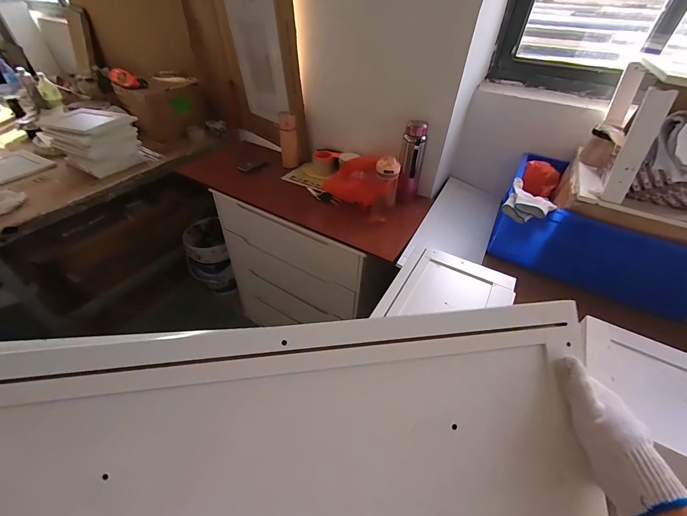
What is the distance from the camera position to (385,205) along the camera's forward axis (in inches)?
39.92

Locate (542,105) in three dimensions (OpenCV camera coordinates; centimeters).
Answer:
(67.9, -52.3, 106.3)

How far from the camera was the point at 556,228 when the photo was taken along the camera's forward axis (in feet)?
2.895

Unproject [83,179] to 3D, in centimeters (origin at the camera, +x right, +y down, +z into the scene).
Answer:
(-108.8, -33.0, 127.8)

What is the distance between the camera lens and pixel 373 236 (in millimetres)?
1105

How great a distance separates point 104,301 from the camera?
163.9 centimetres

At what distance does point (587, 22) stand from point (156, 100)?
180.0cm

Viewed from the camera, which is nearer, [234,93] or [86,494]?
[86,494]

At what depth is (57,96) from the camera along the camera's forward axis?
1.771 metres

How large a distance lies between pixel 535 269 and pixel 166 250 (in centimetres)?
176.8

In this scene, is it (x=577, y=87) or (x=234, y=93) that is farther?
(x=234, y=93)

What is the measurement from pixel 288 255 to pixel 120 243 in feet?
3.173

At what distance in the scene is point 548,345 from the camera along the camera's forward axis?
31.8 centimetres

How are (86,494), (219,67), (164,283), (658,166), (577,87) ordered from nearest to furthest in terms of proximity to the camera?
(86,494) < (658,166) < (577,87) < (219,67) < (164,283)

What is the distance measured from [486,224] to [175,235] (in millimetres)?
1584

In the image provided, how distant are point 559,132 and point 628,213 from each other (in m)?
0.422

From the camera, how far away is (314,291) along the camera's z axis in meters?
1.277

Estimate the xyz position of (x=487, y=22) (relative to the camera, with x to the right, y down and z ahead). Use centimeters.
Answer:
(41.8, -68.5, 89.8)

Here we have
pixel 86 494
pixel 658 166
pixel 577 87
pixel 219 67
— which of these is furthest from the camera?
pixel 219 67

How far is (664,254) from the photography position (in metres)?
0.821

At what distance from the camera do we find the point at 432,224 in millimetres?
1061

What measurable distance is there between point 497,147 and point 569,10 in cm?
42.9
